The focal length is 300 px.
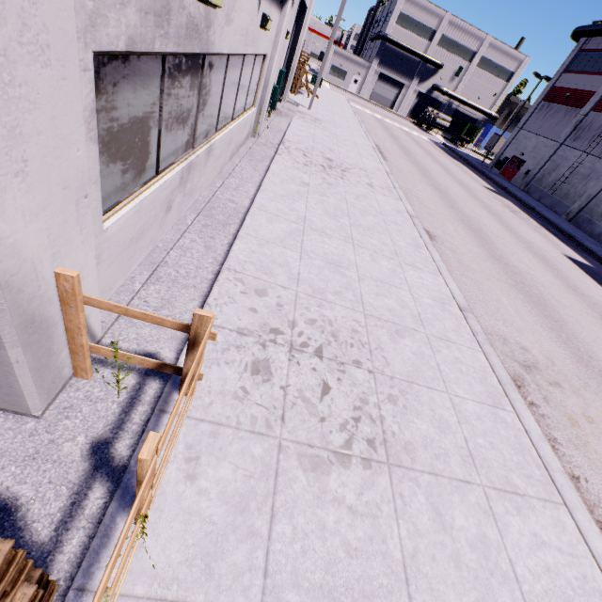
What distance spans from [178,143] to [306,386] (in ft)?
13.5

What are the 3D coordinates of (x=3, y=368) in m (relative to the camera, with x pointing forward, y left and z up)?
(2.16, 2.14, -0.48)

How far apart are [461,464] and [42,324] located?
14.8 feet

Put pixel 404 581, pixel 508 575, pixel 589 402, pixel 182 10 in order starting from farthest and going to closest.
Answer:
pixel 589 402 > pixel 182 10 > pixel 508 575 > pixel 404 581

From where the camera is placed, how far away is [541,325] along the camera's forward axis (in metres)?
8.27

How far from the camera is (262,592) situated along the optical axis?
87.0 inches

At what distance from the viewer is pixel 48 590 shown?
1.80 m

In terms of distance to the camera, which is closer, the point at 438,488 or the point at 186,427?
the point at 186,427

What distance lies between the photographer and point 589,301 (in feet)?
38.2

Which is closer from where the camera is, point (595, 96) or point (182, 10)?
point (182, 10)

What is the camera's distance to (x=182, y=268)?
4.66 meters

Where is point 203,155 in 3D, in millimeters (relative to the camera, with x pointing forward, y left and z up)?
(5758, 1862, 2780)

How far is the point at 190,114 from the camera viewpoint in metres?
4.77

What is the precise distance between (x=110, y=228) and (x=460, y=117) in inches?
2851

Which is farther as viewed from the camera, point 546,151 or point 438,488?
point 546,151

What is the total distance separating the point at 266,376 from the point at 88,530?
1.96 meters

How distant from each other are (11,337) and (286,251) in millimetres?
4350

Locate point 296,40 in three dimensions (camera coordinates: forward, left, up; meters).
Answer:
(16.84, 0.24, 14.55)

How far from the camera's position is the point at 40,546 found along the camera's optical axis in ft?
6.86

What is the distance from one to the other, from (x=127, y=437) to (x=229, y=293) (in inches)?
87.4

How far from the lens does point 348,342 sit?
4543 millimetres

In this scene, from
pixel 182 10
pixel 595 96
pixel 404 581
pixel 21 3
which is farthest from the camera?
pixel 595 96

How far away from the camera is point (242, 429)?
9.93 feet
